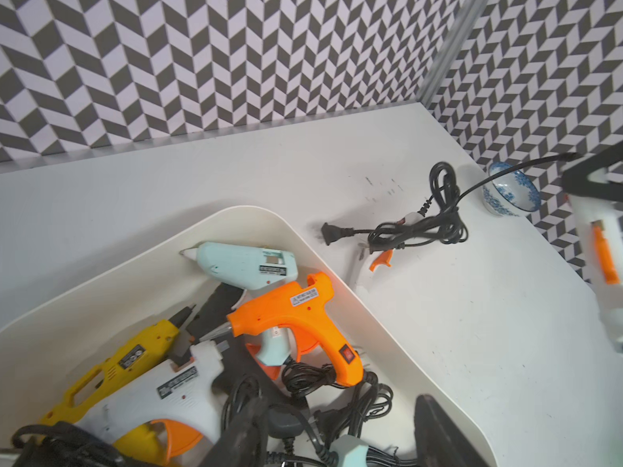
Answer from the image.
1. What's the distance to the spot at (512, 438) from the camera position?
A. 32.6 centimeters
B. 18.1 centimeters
A. 32.6 centimeters
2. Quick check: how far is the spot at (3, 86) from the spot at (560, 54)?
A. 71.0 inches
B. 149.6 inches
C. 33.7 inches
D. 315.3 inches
C. 33.7 inches
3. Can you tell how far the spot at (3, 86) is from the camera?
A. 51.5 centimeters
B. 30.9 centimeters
B. 30.9 centimeters
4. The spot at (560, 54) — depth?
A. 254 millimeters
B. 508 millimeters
B. 508 millimeters
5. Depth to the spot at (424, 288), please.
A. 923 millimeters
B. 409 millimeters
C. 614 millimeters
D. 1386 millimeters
B. 409 millimeters
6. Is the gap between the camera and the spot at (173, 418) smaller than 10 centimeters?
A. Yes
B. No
B. No
